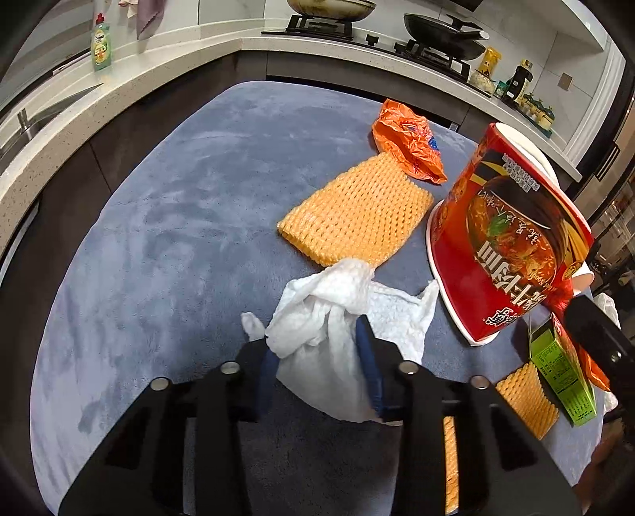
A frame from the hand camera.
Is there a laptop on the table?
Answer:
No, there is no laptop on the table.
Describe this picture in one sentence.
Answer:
A black two-fingered gripper reaches toward a crumpled white cloth or tissue on a blue-grey table, with yellow-orange textured cloths, a red instant noodle tub and wrappers around it and a kitchen counter behind.
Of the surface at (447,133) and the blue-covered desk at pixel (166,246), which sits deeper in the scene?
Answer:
the surface at (447,133)
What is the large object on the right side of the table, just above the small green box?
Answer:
It is a red instant noodle tub with a picture of food on it.
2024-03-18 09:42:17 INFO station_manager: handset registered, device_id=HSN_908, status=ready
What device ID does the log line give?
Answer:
The device ID is HSN_908.
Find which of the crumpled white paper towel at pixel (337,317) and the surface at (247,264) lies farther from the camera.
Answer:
the surface at (247,264)
